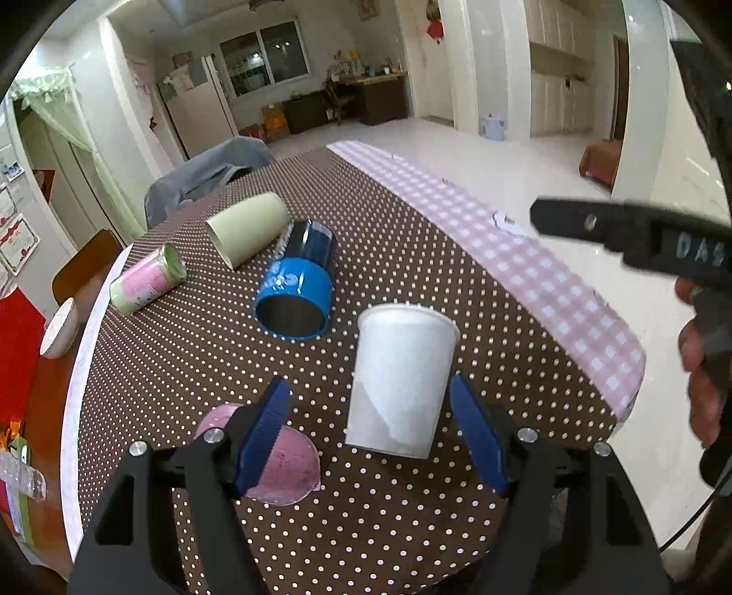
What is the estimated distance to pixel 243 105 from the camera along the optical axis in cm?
341.1

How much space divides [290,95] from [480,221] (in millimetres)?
4940

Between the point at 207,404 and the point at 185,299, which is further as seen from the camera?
the point at 185,299

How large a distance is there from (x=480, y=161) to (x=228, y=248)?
2.387m

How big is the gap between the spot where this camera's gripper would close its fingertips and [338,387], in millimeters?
99

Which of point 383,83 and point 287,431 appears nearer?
point 287,431

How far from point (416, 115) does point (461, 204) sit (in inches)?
152.54

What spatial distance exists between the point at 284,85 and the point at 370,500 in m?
5.203

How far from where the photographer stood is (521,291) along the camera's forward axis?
0.816 feet

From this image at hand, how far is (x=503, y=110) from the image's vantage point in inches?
95.29

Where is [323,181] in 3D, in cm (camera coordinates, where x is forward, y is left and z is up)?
(48.8, 8.3, 23.4)

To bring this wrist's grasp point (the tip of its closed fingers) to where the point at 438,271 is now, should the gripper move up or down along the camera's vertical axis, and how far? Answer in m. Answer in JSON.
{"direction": "up", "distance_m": 0.071}

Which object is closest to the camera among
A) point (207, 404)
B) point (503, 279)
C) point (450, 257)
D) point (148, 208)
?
point (207, 404)

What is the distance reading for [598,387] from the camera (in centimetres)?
16.7

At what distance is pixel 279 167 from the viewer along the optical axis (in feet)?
1.994

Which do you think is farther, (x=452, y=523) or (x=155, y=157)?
(x=155, y=157)

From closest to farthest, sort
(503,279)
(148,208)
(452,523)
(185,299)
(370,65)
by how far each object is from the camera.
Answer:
(452,523)
(503,279)
(185,299)
(148,208)
(370,65)

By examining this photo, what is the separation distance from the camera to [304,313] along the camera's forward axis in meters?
0.234

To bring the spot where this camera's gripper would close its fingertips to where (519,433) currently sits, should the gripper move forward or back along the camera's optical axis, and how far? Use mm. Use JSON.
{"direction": "back", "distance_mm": 58}

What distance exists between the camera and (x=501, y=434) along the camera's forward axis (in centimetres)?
7.4

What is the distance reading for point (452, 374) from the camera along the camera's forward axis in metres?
0.210

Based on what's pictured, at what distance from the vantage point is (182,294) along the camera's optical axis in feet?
1.143

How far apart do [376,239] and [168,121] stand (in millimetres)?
3605

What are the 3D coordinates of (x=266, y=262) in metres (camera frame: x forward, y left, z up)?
(0.351, 0.133, 0.058)

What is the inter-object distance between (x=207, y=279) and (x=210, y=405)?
0.662 feet

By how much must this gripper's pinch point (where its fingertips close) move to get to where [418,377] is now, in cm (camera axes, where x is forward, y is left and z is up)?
(2.2, -2.8, -0.5)

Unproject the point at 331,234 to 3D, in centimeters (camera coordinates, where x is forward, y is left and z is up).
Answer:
(28.3, 3.8, 7.4)
